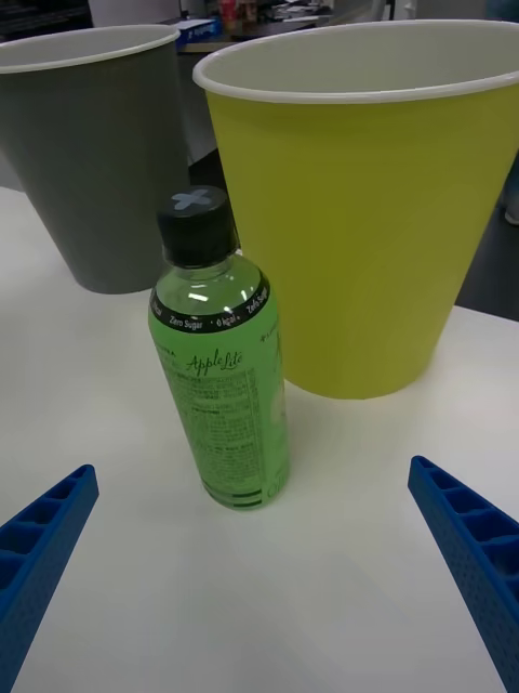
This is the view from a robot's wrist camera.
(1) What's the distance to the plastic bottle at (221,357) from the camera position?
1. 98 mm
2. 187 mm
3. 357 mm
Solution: 2
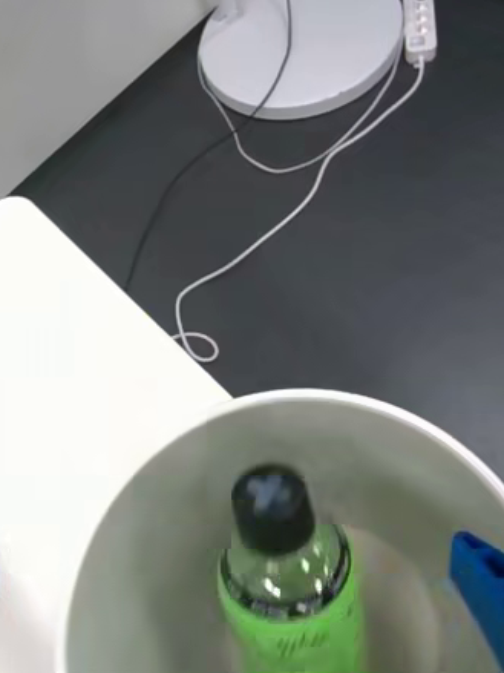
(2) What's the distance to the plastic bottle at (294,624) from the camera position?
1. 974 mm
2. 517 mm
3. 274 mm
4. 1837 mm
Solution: 3
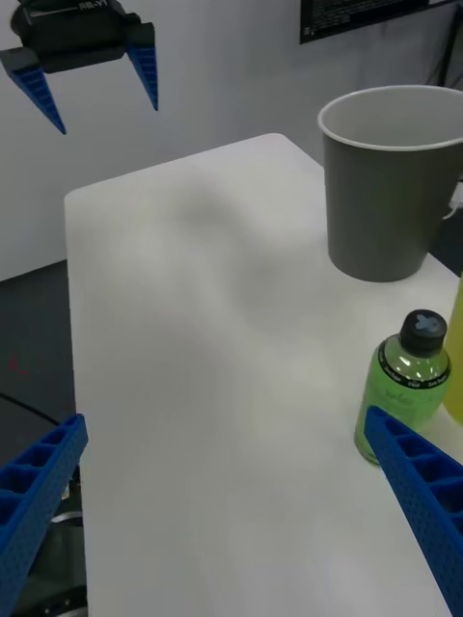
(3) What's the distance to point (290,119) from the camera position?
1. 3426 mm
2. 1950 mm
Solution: 2
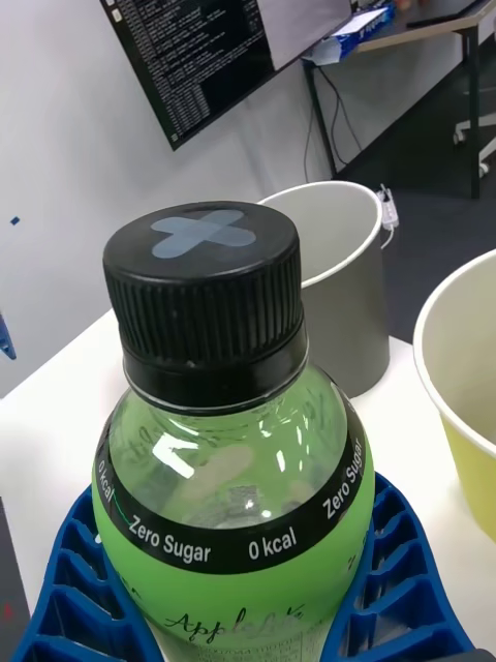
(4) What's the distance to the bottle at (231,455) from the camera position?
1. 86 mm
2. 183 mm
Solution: 1
